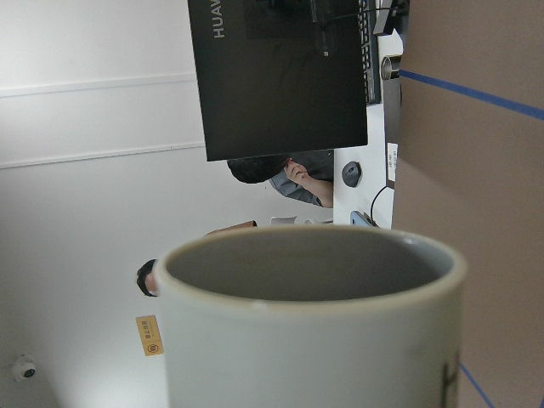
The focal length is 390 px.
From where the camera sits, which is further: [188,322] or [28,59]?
[28,59]

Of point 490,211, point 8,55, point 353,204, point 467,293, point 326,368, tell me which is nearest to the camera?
point 326,368

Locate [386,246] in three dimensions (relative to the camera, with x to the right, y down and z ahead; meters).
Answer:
(0.049, 0.019, 0.170)

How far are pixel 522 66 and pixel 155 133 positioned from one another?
7.701 feet

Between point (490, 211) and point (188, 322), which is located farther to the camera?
point (490, 211)

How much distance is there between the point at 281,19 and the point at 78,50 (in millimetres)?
1978

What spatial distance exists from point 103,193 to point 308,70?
7.246 feet

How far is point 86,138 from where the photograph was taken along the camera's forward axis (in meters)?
2.44

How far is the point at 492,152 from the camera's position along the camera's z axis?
0.48 metres

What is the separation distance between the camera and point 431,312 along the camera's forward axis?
4.00 inches

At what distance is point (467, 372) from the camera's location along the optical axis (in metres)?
0.59

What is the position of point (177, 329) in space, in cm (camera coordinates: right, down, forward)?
(-2.4, 3.2, 9.8)

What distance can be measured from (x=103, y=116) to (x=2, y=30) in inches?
26.56

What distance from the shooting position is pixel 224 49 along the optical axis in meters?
0.72

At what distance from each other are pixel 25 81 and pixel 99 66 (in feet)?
1.38

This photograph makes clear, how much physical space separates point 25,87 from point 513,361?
8.670 feet

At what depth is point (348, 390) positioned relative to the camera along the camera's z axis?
0.09 metres

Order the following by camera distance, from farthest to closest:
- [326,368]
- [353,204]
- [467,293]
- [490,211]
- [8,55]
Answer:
[8,55] → [353,204] → [467,293] → [490,211] → [326,368]

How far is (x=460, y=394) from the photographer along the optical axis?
625 millimetres

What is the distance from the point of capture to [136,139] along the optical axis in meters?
2.50

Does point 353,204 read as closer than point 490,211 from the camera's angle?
No

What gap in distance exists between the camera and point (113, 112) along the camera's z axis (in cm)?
241.5

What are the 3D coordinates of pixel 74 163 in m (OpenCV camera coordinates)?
(-1.259, -0.248, 2.493)
